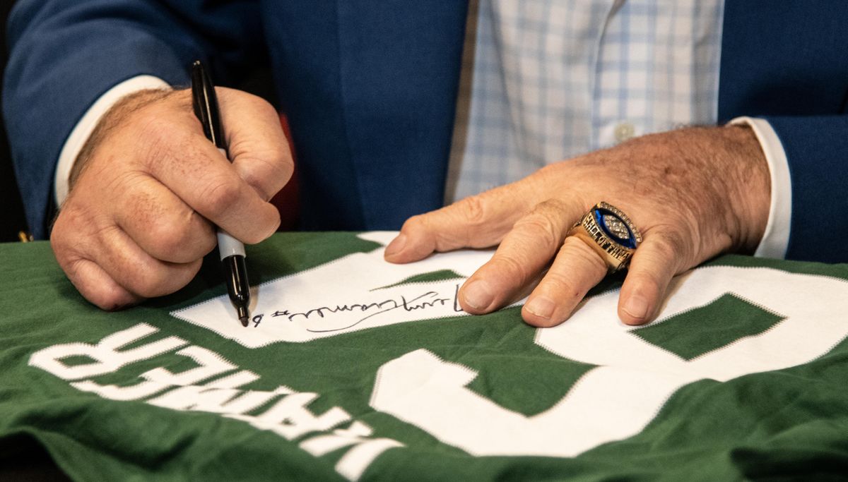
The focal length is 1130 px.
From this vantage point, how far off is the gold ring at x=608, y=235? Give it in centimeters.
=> 50.1 cm
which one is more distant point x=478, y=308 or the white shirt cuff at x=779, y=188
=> the white shirt cuff at x=779, y=188
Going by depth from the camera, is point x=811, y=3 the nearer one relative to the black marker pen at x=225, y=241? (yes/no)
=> no
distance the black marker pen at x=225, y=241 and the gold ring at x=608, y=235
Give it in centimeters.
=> 16.9 cm
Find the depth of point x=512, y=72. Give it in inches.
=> 28.1 in
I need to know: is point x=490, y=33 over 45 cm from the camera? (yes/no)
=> yes
